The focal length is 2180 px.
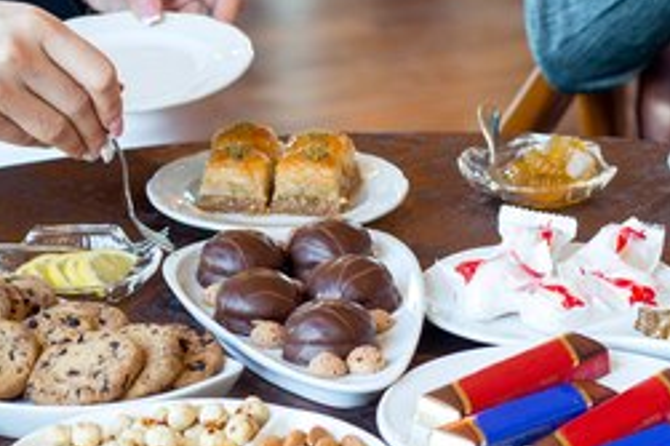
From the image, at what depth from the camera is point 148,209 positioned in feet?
7.10

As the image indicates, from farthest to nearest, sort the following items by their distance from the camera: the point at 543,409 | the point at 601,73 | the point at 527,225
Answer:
the point at 601,73 → the point at 527,225 → the point at 543,409

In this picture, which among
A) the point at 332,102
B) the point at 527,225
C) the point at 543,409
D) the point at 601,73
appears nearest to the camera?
the point at 543,409

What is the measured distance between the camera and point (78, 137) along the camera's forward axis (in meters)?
1.91

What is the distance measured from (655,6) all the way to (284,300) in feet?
2.97

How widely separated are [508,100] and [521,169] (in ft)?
8.99

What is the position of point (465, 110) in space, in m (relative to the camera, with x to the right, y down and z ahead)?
(0.29, -0.25, 4.79)

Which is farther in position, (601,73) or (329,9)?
(329,9)

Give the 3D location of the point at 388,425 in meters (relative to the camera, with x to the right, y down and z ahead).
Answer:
(0.04, 0.15, 1.61)

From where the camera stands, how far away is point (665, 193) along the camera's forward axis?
7.11 ft

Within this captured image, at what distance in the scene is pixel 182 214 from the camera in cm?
210

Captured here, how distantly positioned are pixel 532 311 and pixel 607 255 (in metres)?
0.10

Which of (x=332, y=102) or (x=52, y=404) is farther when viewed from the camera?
(x=332, y=102)

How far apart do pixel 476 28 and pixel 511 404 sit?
387 centimetres

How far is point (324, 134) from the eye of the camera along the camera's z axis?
2174 mm

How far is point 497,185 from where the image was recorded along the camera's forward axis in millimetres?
2130

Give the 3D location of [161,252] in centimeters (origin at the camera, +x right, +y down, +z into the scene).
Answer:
(-16, 3, 201)

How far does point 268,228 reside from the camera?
2075 millimetres

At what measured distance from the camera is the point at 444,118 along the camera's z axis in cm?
477

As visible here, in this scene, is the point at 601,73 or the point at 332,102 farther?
the point at 332,102

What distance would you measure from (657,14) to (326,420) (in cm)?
110

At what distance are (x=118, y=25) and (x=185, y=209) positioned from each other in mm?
284

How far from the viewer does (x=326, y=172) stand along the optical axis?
2089mm
